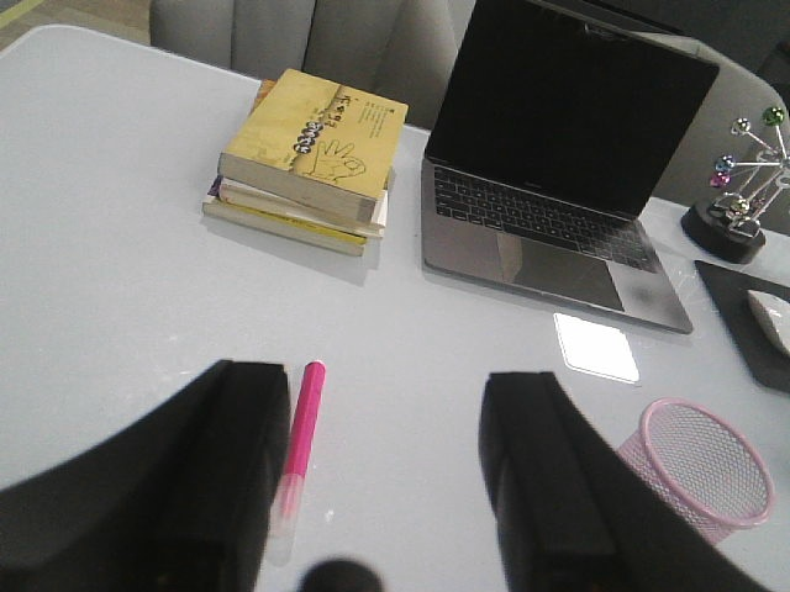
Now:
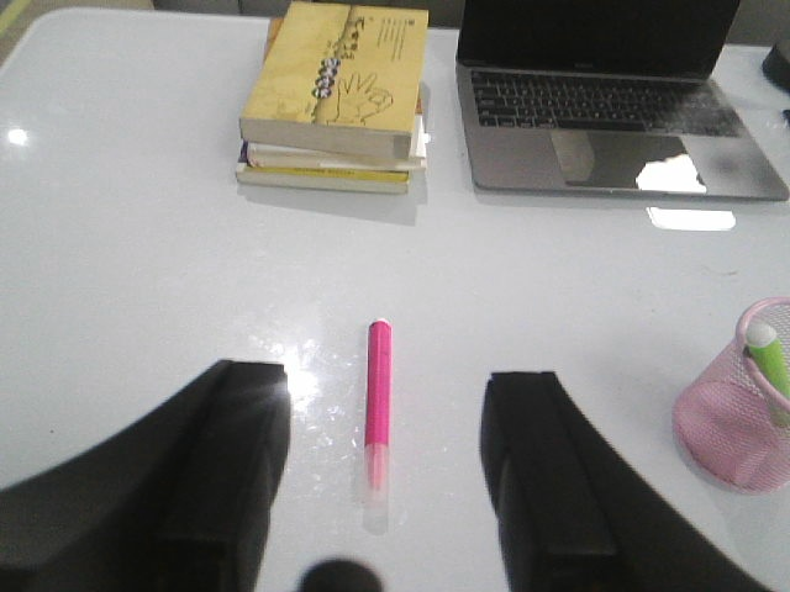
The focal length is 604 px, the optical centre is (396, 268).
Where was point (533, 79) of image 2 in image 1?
[488, 186]
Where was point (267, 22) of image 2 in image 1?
[258, 82]
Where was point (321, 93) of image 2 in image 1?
[301, 148]
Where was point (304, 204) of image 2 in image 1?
[262, 244]
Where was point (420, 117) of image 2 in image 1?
[385, 192]
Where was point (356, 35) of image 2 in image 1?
[341, 109]
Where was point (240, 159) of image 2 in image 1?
[210, 192]
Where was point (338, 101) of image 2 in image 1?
[316, 159]
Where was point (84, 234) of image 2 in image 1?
[37, 226]
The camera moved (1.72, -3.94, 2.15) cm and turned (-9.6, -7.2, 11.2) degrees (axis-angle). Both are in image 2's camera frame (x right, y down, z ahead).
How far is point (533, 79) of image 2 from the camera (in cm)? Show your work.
In image 1: (488, 186)
Lens distortion: small
Corrected for the turn = (488, 186) rotated by (9.6, 7.2, -11.2) degrees = (543, 51)
Shift in y = 51 - 79 = -28 px
Pixels from centre = 51 - 268 = -217 px
Depth = (focal length * move down - pixels from centre * move ahead) / shift = (604 * (-3.94) - (-217) * 2.15) / (-28) = (-2379.76 - (-466.55)) / (-28) = -1913.21 / (-28) = 68.3 cm
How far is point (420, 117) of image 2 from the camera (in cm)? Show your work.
In image 1: (385, 192)
Lens distortion: small
Corrected for the turn = (385, 192) rotated by (9.6, 7.2, -11.2) degrees = (436, 82)
Shift in y = 82 - 117 = -35 px
Pixels from centre = 82 - 268 = -186 px
Depth = (focal length * move down - pixels from centre * move ahead) / shift = (604 * (-3.94) - (-186) * 2.15) / (-35) = (-2379.76 - (-399.9)) / (-35) = -1979.86 / (-35) = 56.6 cm
